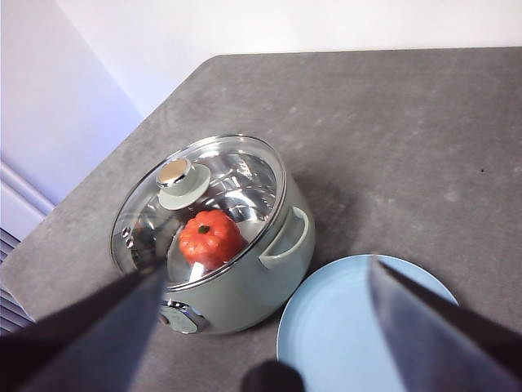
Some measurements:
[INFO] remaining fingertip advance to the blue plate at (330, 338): 8.6 inches
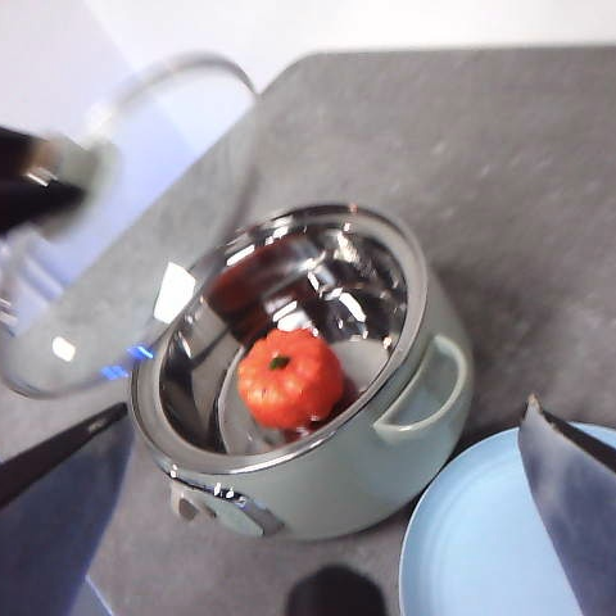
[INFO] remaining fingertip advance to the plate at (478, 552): 7.3 inches
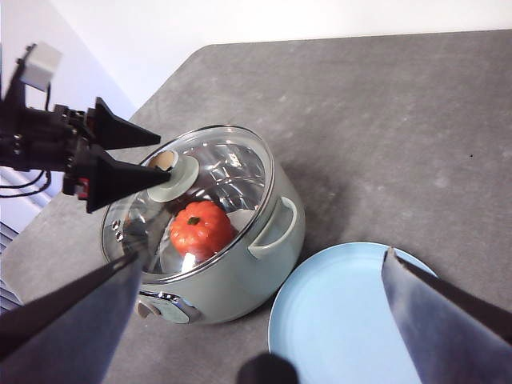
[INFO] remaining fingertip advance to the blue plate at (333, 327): 8.3 inches
